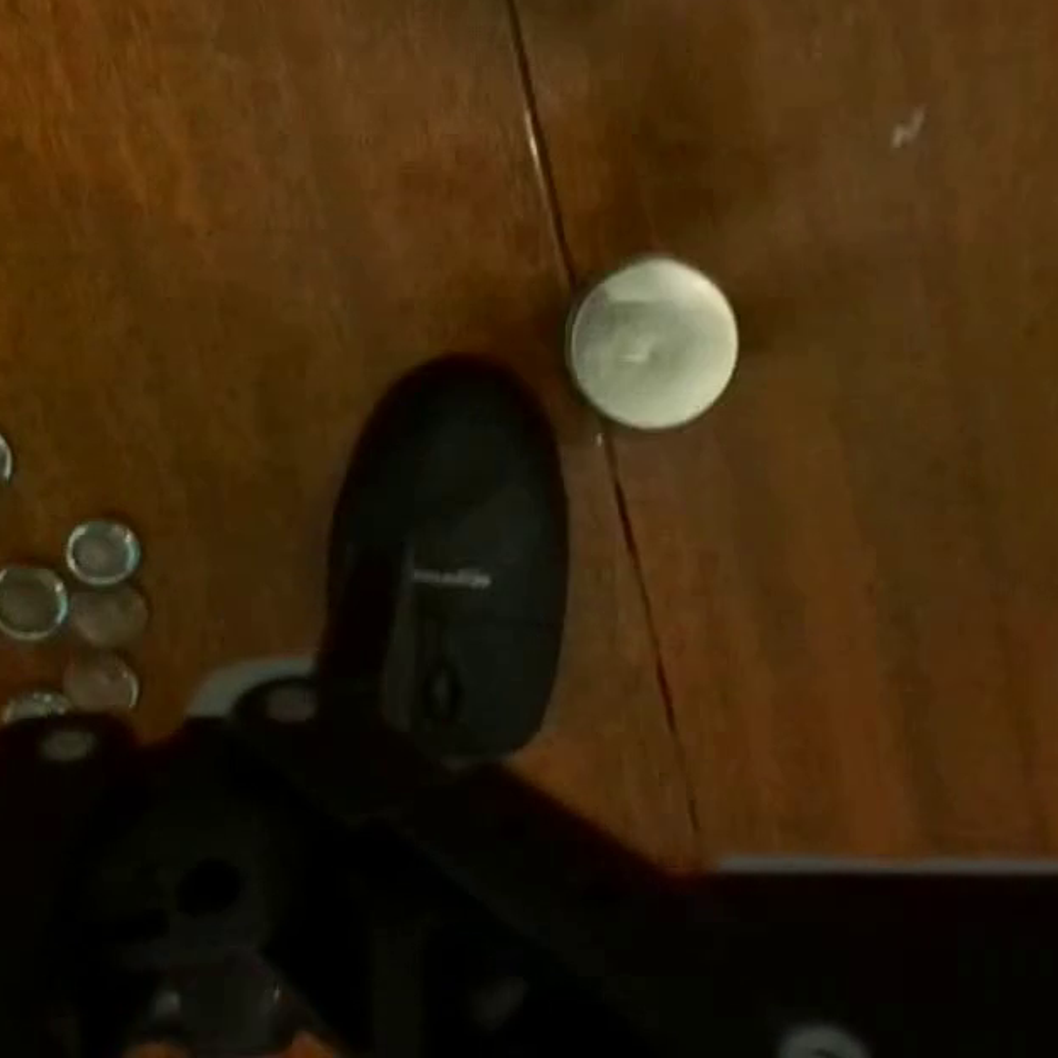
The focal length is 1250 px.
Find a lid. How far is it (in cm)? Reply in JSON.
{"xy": [654, 343], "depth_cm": 31.0}
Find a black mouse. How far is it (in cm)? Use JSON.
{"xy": [469, 515], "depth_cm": 30.1}
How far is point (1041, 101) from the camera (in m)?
0.308
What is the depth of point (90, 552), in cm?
33.5
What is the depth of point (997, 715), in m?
0.343
